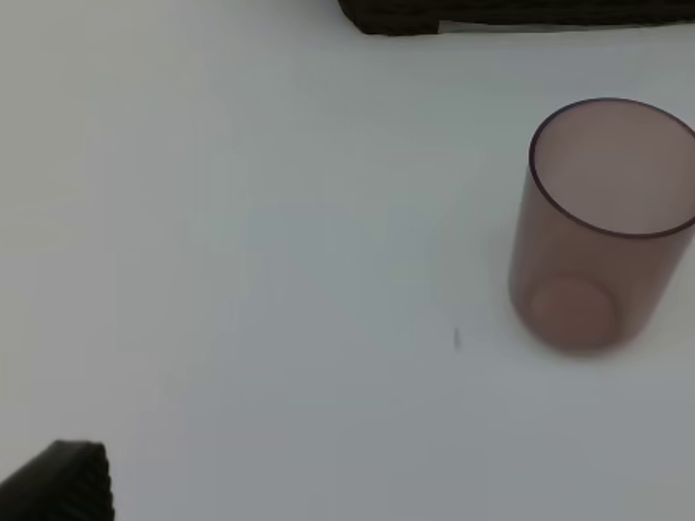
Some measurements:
Operator: From the fingertips, how far forward (along the gripper axis) is the mauve cup, in meters? Digits only.
Robot: 0.264
Operator: What left-right shift would put the TCP in line with the mauve cup, in meters?
Robot: 0.091 to the right
